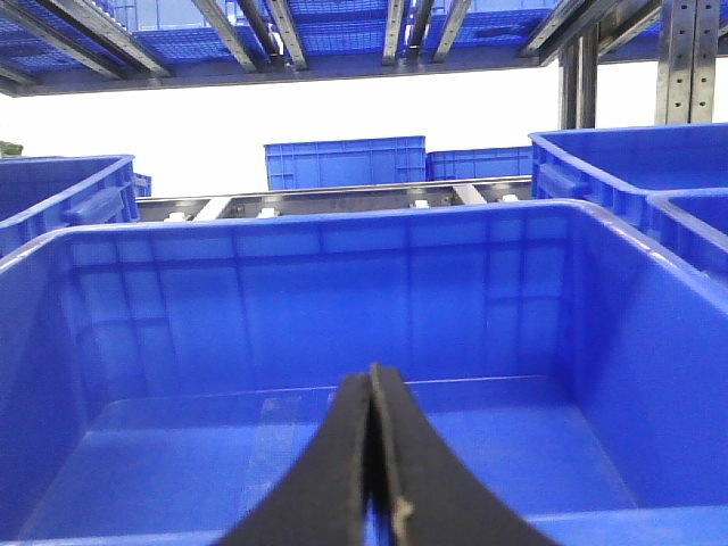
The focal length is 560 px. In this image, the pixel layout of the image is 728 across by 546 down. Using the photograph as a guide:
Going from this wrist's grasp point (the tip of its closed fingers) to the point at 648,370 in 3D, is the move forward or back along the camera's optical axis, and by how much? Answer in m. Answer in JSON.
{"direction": "forward", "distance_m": 0.221}

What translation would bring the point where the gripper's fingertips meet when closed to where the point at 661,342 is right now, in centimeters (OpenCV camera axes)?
(16.8, 1.6, 20.7)

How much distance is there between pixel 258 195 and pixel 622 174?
64.1 cm

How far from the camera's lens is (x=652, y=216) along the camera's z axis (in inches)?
16.65

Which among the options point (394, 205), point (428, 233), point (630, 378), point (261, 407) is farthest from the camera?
point (394, 205)

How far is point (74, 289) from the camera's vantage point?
43.7 centimetres

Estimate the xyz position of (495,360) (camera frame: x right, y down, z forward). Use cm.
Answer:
(10.9, 8.5, 47.7)

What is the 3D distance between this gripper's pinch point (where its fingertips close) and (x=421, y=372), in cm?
37.1

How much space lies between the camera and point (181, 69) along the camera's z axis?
1.842 meters

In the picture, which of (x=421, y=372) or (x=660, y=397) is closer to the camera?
(x=660, y=397)

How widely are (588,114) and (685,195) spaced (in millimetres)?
1461

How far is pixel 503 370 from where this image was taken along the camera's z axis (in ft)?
1.578

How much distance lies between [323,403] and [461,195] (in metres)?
0.625

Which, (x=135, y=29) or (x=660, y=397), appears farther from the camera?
(x=135, y=29)

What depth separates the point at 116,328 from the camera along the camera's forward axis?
458 mm

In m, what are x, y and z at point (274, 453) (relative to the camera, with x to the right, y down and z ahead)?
(-0.070, 0.144, 0.418)

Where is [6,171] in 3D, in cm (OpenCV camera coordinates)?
(-46.9, -11.6, 72.9)

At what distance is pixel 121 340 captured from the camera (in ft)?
1.516

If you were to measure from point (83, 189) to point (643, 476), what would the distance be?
55.9 centimetres

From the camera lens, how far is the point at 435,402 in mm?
459

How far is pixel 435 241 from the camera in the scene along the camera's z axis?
1.436 feet

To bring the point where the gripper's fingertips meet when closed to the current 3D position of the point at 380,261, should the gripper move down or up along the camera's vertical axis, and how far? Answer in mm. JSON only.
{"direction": "up", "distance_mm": 32}

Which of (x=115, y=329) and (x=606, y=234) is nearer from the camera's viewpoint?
(x=606, y=234)

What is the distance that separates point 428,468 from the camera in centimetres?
7.8

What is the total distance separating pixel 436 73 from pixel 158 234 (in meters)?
1.587

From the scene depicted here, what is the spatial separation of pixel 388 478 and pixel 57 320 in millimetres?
412

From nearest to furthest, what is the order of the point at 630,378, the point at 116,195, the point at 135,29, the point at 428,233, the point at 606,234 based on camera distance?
the point at 630,378 < the point at 606,234 < the point at 428,233 < the point at 116,195 < the point at 135,29
